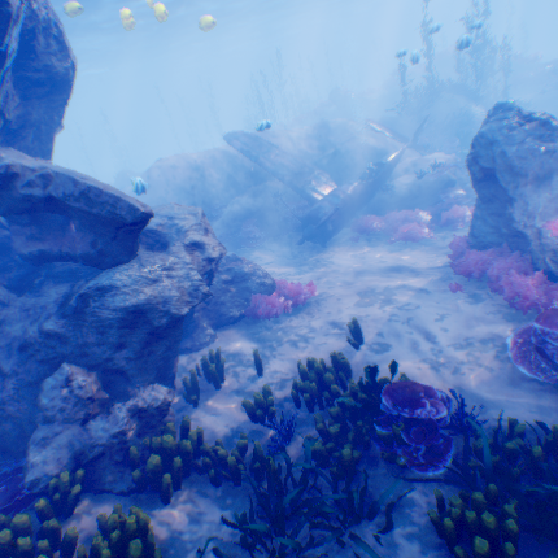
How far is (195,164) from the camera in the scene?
67.2ft

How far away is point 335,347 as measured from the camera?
29.8 feet

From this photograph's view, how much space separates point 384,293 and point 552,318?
13.9 feet

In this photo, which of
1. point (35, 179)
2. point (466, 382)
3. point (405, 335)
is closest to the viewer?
point (35, 179)

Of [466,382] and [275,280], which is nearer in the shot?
[466,382]

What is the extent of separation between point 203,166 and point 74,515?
678 inches

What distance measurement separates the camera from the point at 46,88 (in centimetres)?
950

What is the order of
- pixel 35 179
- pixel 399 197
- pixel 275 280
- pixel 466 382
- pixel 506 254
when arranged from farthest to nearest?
pixel 399 197, pixel 275 280, pixel 506 254, pixel 466 382, pixel 35 179

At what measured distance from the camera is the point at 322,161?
2022 centimetres

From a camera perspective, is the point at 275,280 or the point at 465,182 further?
the point at 465,182

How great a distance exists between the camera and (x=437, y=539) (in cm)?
512

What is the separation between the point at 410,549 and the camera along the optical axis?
16.7 ft

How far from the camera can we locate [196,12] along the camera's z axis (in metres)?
35.8

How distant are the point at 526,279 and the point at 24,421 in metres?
9.83

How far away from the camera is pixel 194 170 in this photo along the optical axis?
20.2 meters

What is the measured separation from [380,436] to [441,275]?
5.74 metres

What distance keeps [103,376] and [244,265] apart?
5.28 m

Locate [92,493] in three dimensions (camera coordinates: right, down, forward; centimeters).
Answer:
(-274, 315, 615)

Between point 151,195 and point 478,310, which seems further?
point 151,195

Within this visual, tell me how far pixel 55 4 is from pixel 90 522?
2863cm

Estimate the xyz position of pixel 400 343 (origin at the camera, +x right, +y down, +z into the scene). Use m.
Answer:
(2.49, 1.31, 8.62)

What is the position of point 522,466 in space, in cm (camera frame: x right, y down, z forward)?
(322, 247, 563)

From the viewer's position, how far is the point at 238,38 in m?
59.3
